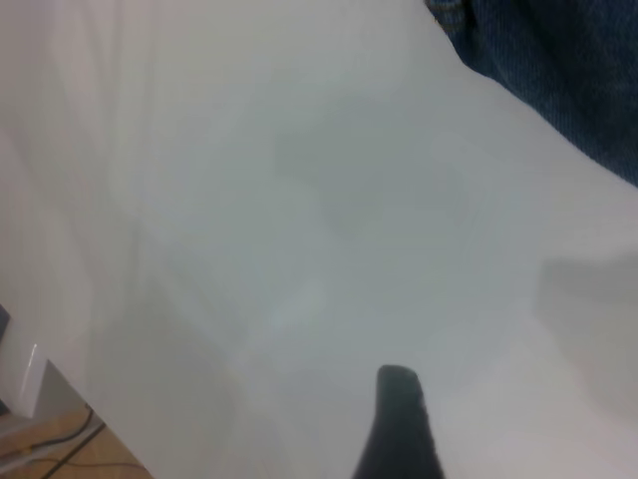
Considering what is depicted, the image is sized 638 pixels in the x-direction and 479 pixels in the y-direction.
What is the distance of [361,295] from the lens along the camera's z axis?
0.260 metres

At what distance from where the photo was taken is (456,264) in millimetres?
234

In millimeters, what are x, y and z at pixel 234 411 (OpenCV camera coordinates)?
(-40, 85, 311)

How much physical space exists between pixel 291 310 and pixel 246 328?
0.030 meters

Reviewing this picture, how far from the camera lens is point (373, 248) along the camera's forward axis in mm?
253

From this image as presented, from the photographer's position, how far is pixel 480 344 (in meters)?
0.233

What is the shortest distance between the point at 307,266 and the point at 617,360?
0.420ft

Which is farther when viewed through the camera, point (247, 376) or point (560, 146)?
point (247, 376)

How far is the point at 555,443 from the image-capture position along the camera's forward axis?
223mm

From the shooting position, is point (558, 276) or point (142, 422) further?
point (142, 422)

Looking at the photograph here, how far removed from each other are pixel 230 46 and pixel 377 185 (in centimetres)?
9.9

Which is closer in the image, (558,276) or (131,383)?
(558,276)

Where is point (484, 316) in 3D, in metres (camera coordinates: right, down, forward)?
(0.065, 0.027, 0.231)

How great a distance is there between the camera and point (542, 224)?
216 millimetres

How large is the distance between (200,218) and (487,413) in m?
0.163

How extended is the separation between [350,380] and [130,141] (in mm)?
176

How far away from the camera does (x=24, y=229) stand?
0.398 metres

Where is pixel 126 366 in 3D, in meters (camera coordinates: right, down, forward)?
(-0.108, 0.070, 0.352)

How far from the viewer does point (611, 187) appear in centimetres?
20.3

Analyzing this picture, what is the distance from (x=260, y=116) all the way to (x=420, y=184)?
8.5 centimetres

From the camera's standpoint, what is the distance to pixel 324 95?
0.258m
